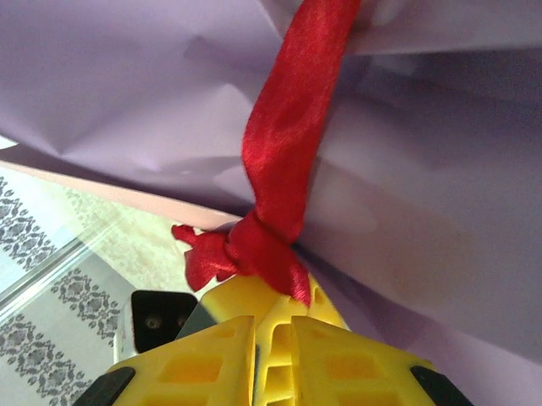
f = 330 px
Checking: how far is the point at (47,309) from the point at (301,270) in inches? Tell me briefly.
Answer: Best guess: 31.2 inches.
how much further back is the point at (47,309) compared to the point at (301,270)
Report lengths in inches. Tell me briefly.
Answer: Around 23.4 inches deeper.
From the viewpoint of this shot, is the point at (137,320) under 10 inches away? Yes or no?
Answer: yes
